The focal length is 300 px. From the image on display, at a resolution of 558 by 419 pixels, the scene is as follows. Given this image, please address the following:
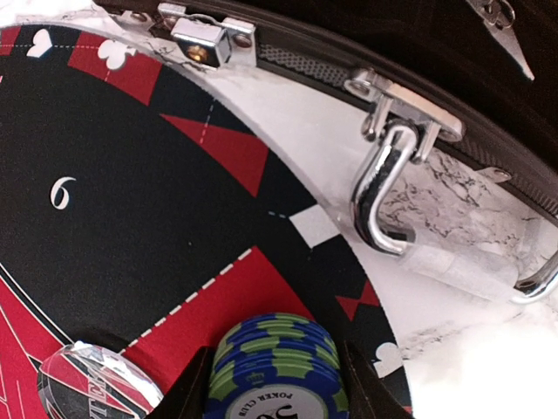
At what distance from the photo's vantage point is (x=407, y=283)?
0.097 m

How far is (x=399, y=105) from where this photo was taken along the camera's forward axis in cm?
6.8

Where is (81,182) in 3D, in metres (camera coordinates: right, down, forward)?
(-0.067, -0.009, 0.091)

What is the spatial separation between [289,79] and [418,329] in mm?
101

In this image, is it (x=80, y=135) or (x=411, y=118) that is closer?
(x=411, y=118)

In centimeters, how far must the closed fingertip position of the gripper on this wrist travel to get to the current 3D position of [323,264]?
3.7

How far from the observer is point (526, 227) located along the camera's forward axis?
0.322 ft

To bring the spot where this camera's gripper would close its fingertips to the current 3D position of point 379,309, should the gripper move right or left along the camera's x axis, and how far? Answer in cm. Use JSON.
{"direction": "right", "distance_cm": 3.6}

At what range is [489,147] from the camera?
7.2 centimetres

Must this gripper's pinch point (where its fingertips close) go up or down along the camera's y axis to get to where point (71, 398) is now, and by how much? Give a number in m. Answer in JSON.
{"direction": "down", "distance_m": 0.027}

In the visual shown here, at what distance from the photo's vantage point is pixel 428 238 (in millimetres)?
84

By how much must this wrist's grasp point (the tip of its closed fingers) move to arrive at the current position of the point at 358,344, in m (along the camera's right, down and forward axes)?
(0.029, -0.004, 0.002)

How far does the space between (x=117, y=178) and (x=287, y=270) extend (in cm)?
6.4

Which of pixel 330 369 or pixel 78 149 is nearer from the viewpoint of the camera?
pixel 330 369

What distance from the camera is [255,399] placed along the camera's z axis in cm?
6.6

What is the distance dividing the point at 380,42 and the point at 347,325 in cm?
8.6

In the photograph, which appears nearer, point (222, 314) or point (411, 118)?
point (411, 118)

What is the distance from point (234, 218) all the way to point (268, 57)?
0.164 ft

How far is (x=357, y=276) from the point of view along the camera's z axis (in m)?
0.095

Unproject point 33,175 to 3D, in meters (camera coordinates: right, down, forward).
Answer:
(-0.092, -0.012, 0.090)

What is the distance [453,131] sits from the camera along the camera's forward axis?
68mm

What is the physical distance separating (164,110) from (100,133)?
2.5cm

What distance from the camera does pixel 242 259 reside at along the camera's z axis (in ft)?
0.307

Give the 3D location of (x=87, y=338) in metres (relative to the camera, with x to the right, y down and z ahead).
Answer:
(-0.070, 0.050, 0.093)

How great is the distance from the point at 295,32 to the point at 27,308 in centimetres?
13.8
